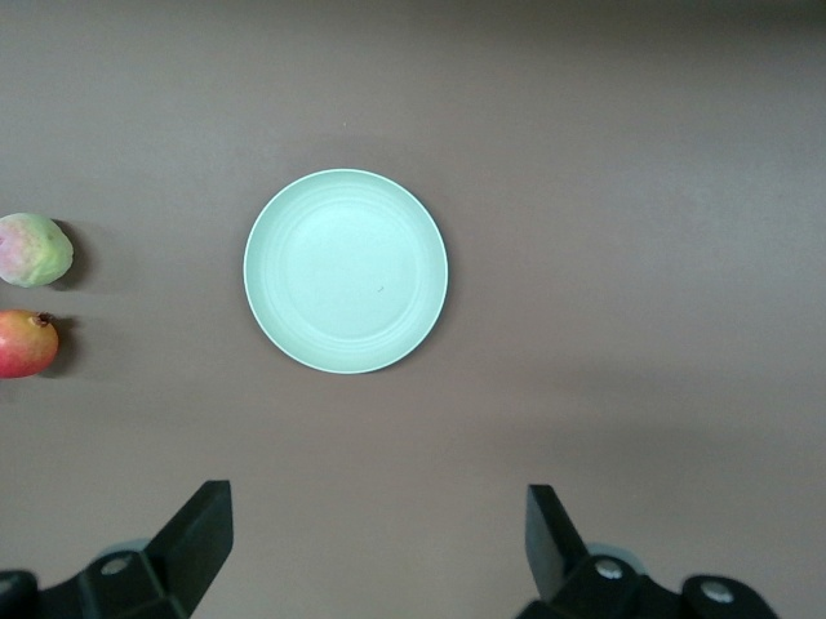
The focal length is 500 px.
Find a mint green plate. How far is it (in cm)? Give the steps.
Pixel: (345, 258)
Opposite edges: (345, 169), (345, 373)
Size in pixels = 373 - 169 = 204 px
True size ≈ 23.2 cm
Distance from the camera = focal length · true size / size in pixels = 500 · 23.2 / 204 = 56.9 cm
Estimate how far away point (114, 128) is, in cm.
56.6
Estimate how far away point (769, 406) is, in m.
0.588
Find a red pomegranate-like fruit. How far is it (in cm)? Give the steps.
Pixel: (27, 332)
Opposite edges: (29, 311), (29, 375)
Size in pixels = 375 - 311 = 64 px
True size ≈ 7.3 cm
Distance from the camera = focal length · true size / size in pixels = 500 · 7.3 / 64 = 57.0 cm
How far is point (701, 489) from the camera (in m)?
0.602
